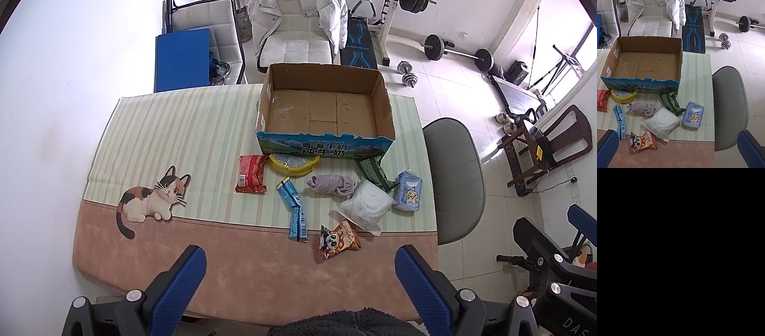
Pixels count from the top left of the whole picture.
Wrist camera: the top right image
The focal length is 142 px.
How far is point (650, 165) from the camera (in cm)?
47.7
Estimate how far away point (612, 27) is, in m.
1.146
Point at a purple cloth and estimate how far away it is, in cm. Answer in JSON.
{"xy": [643, 109], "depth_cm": 54.6}
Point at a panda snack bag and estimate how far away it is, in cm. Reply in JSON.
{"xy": [643, 141], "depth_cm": 49.6}
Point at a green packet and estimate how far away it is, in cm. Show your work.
Position in the image: (671, 103)
Edge pixels: (664, 93), (679, 115)
Size in pixels = √((679 - 664)² + (115 - 93)²) = 27 px
Real size ≈ 10.7 cm
Depth = focal length · real size / size in pixels = 142 · 10.7 / 27 = 56.3 cm
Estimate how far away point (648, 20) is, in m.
1.338
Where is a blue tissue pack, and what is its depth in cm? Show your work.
Position in the image: (694, 115)
Edge pixels: (690, 127), (696, 103)
Size in pixels = √((696 - 690)² + (127 - 103)²) = 25 px
Real size ≈ 10.0 cm
Depth = focal length · real size / size in pixels = 142 · 10.0 / 25 = 56.8 cm
